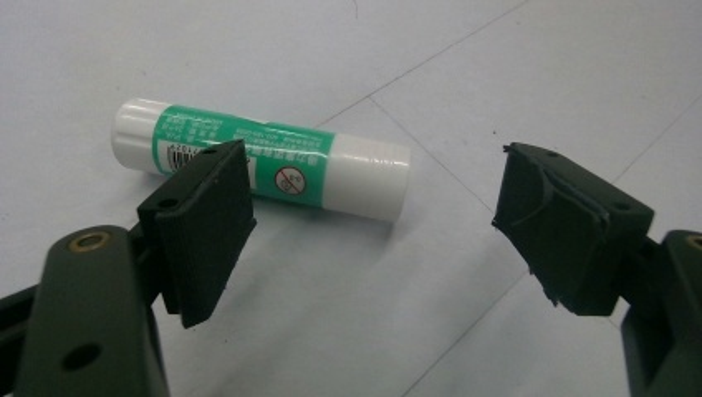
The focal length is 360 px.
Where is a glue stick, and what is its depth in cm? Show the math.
Location: (274, 157)
Endpoints: (113, 127), (406, 186)
Size in the image = √((406 - 113)² + (186 - 127)²) = 299 px
Physical size ≈ 9.7 cm
Distance = focal length × physical size / size in the image = 360 × 9.7 / 299 = 11.7 cm
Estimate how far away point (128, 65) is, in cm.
15.8
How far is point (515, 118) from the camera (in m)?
0.153
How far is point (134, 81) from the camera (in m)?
0.154
